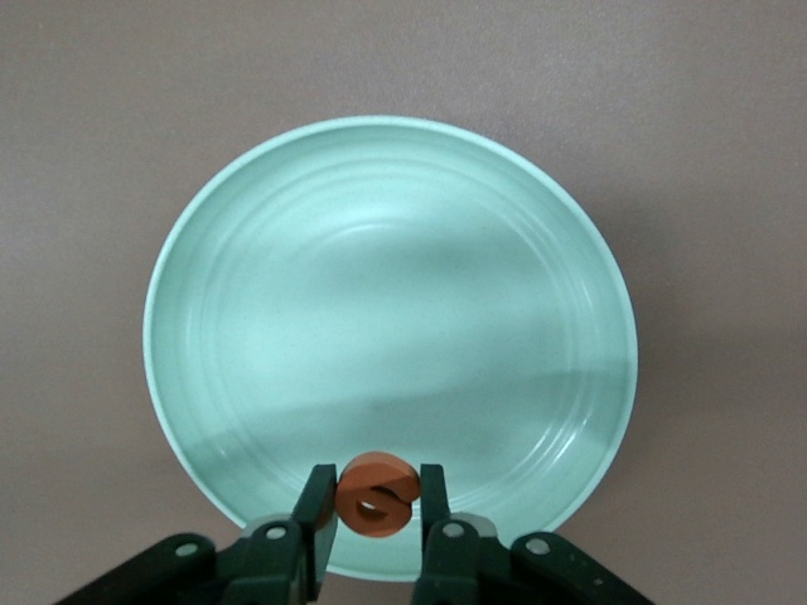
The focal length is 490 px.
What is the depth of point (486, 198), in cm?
18.8
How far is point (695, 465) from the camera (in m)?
0.22
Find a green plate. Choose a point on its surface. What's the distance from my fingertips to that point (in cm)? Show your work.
Where the fingertips would meet: pixel (376, 492), depth ≈ 16.4 cm
Green plate: pixel (380, 304), depth ≈ 20.8 cm
Ahead = object depth - fingertip depth = 20.8 - 16.4 = 4.4 cm
Right of the fingertips ≈ -0.1 cm
Down from the fingertips ≈ -6.4 cm
Distance = sqrt(ahead^2 + right^2 + down^2) = sqrt(4.4^2 + (-0.1)^2 + (-6.4)^2) = 7.8 cm
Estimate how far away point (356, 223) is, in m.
0.20
